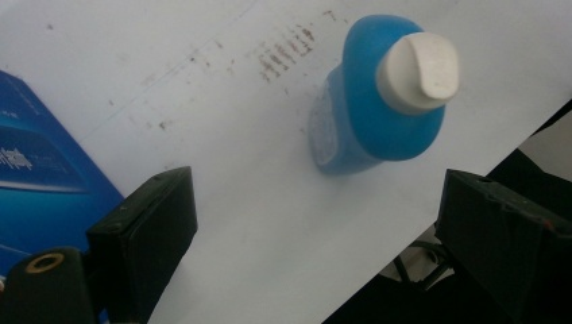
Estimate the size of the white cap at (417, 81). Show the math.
Actual span ≈ 3.2 cm
Edges: (417, 33), (417, 114)
Span in the image = 114 - 33 = 81 px
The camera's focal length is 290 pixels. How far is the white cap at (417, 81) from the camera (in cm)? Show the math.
Depth = focal length * actual span / span in the image = 290 * 3.2 / 81 = 11.5 cm
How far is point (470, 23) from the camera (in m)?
0.321
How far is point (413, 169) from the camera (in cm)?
30.9
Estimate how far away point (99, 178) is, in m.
0.275
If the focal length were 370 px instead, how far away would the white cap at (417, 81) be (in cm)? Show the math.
Depth = focal length * actual span / span in the image = 370 * 3.2 / 81 = 14.6 cm
